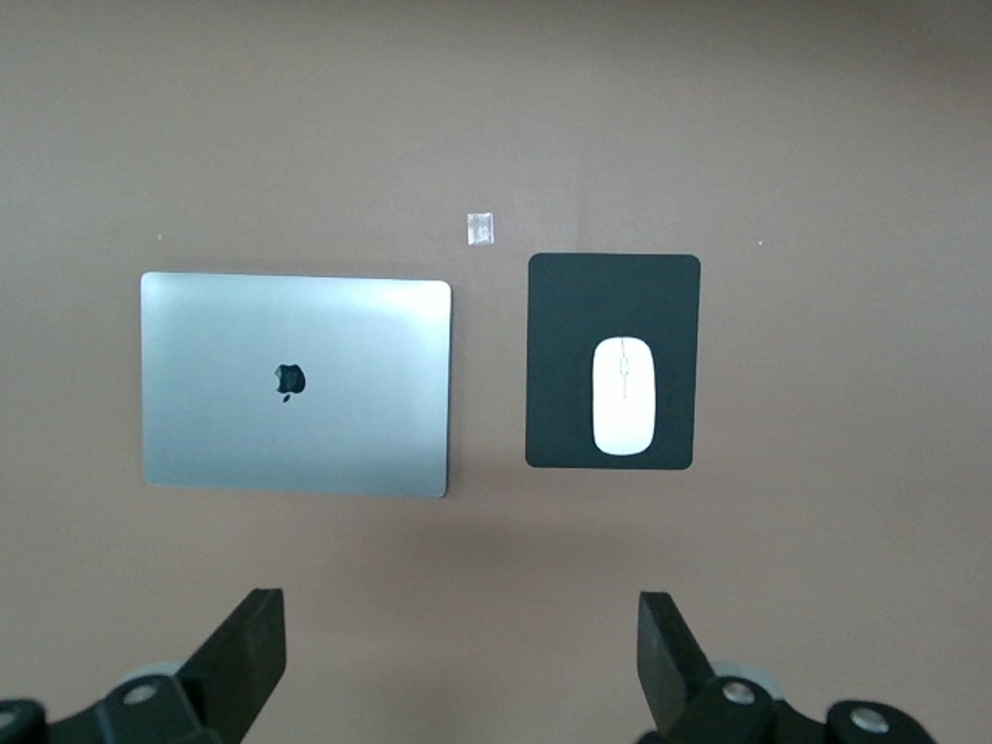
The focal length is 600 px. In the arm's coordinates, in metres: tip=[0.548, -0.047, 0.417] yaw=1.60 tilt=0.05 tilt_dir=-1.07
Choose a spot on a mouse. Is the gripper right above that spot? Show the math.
Mouse: at (625, 397)
Spot straight below the gripper: (511, 394)
Offset right in the image: about 0.109 m
Offset up in the image: about -0.004 m
Image right, in the arm's axes = (cos(yaw), sin(yaw)) = (cos(1.60), sin(1.60)) = (-0.029, 1.000)
Image up, in the arm's axes = (-sin(yaw), cos(yaw)) = (-1.000, -0.029)
Move = offset right * image right + offset up * image up = 0.109 * (-0.029, 1.000) + (-0.004) * (-1.000, -0.029) = (0.001, 0.109) m
Goal = tip + move = (0.548, -0.047) + (0.001, 0.109) = (0.549, 0.062) m
Length of the move = sqrt(0.001^2 + 0.109^2) = 0.109 m
Lined up (within 0.02 m)? 0.109 >= 0.02, so no
